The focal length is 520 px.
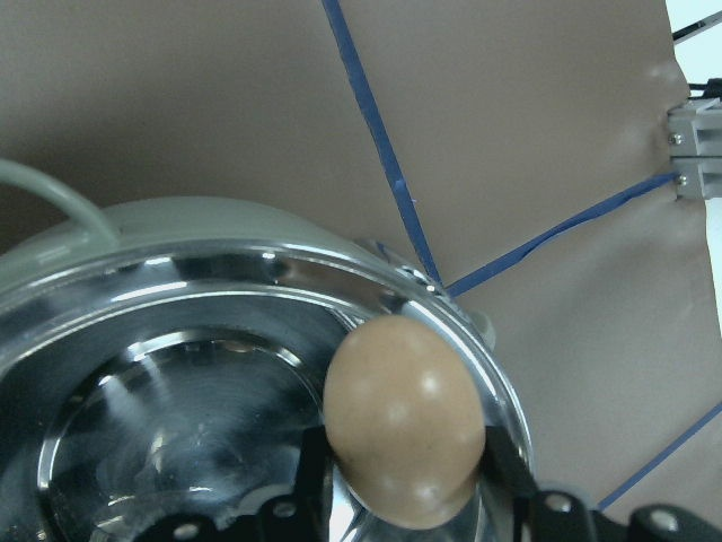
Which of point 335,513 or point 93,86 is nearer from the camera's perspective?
point 335,513

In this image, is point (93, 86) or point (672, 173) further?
point (672, 173)

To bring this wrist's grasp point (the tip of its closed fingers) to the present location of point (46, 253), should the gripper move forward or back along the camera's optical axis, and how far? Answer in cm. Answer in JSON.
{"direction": "back", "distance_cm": 2.9}

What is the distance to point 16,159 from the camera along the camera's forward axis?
22.5 cm

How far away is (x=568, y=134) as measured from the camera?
33.5cm

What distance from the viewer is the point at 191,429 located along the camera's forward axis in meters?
0.218

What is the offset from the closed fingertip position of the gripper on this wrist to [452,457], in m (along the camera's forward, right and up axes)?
(-0.026, 0.011, 0.010)

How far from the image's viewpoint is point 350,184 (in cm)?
28.5

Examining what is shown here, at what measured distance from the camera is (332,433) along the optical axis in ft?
0.477

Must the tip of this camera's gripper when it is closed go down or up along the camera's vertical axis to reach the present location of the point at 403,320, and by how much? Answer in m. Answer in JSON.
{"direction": "up", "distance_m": 0.043}

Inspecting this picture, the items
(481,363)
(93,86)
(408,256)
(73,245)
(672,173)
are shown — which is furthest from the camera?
(672,173)

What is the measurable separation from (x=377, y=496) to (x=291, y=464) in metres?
0.107

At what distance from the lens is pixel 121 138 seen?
0.239 m

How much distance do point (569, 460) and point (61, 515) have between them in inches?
12.96

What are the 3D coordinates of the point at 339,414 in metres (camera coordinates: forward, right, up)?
(0.144, -0.007, -0.040)

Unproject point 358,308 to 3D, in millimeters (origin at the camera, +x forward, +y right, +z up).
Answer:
(170, -3, -13)

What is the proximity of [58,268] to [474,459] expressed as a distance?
0.117m

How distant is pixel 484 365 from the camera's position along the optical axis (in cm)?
17.9

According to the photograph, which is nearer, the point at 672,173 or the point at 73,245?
the point at 73,245

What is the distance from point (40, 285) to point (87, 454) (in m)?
0.110

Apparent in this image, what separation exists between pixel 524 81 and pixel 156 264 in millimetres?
257

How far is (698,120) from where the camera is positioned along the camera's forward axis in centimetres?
35.8

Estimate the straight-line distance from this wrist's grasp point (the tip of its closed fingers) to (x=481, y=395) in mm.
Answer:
37

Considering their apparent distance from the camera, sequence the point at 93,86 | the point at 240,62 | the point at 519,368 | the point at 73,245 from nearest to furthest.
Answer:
1. the point at 73,245
2. the point at 93,86
3. the point at 240,62
4. the point at 519,368

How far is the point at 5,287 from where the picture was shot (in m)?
0.125

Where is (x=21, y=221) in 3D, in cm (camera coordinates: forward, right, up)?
(23.0, -15.2, 2.1)

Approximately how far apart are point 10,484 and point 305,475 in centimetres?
13.5
